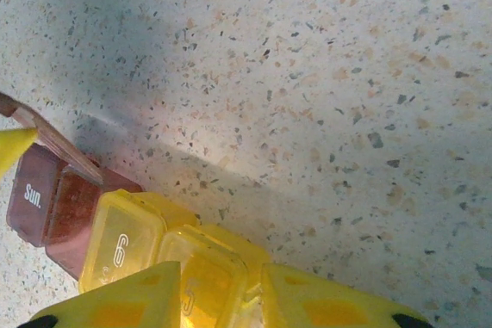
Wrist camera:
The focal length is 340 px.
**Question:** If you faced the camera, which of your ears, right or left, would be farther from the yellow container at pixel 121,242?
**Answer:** left

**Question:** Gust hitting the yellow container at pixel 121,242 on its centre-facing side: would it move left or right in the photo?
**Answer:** left

